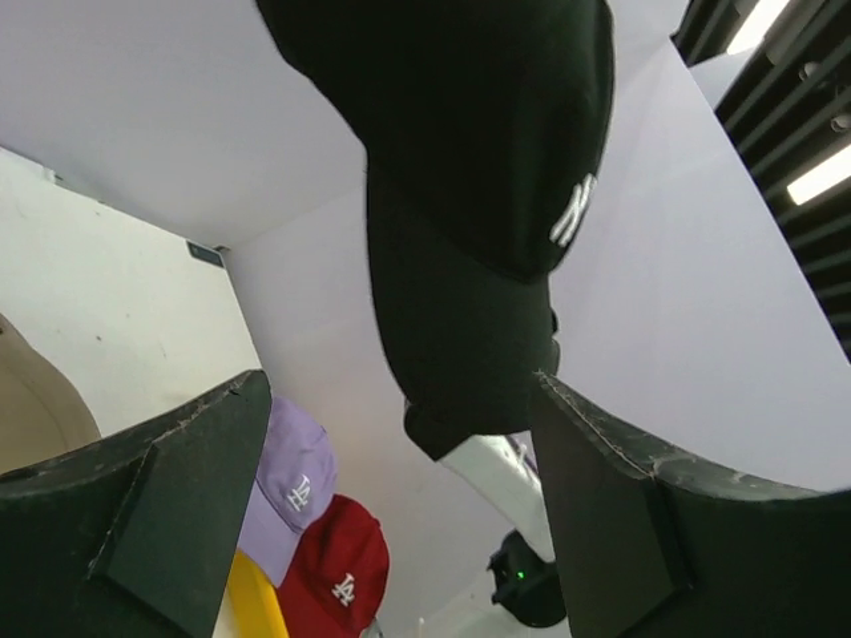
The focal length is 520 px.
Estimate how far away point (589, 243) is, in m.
0.94
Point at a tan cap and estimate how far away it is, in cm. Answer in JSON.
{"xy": [67, 431], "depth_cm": 24.2}
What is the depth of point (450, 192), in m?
0.21
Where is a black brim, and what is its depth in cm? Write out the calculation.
Pixel: (466, 328)
Edges: (375, 309), (547, 286)
Size in the image = sqrt((547 - 375)^2 + (309 - 286)^2) = 174 px
True size ≈ 8.1 cm
Distance = focal length * true size / size in the image = 520 * 8.1 / 174 = 24.2 cm
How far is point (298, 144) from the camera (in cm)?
84.9
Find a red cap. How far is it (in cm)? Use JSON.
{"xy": [335, 584], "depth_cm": 70.6}
